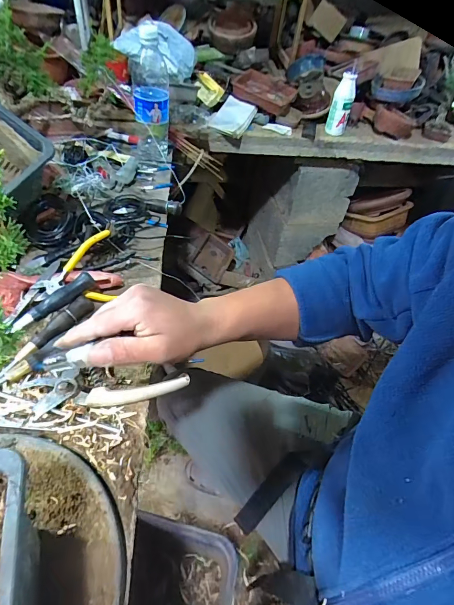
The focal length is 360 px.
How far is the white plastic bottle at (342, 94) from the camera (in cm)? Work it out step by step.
Edge pixels: (355, 61), (333, 136)
Physical size ≈ 19.4 cm
Size in the image = √((355 - 333)² + (136 - 61)²) = 78 px
Depth = focal length · physical size / size in the image = 360 · 19.4 / 78 = 89.5 cm
